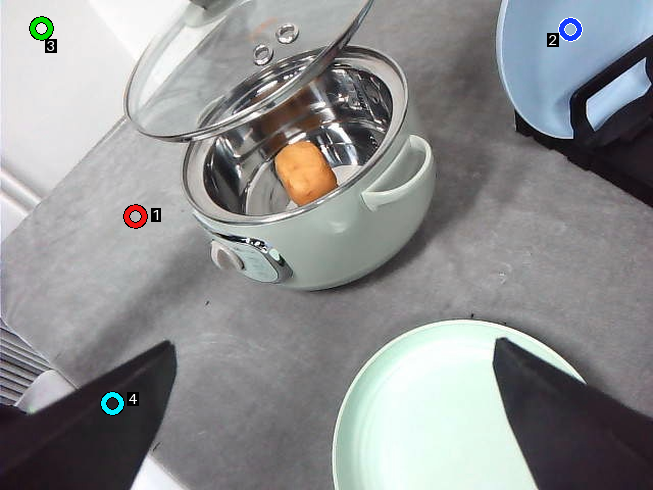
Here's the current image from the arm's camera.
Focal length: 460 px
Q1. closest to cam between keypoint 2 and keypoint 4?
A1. Of keypoint 4 and keypoint 2, the one nearer the lens is keypoint 4.

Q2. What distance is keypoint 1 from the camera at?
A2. From the lens, keypoint 1 is about 27.2 in away.

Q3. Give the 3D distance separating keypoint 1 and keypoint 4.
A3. Between keypoint 1 and keypoint 4, the distance is 25.8 in.

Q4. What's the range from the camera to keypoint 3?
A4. Judging by eye, keypoint 3 is 52.0 in from the camera.

